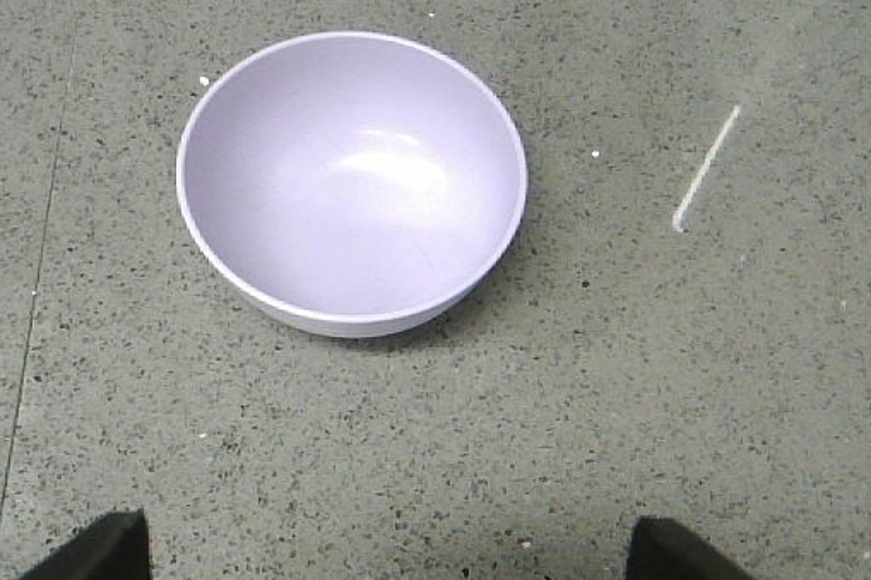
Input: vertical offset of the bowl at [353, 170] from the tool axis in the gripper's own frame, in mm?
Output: Up 16 mm
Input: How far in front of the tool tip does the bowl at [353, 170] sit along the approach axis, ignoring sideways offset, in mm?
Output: 281 mm
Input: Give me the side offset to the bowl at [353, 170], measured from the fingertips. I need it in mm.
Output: Left 15 mm
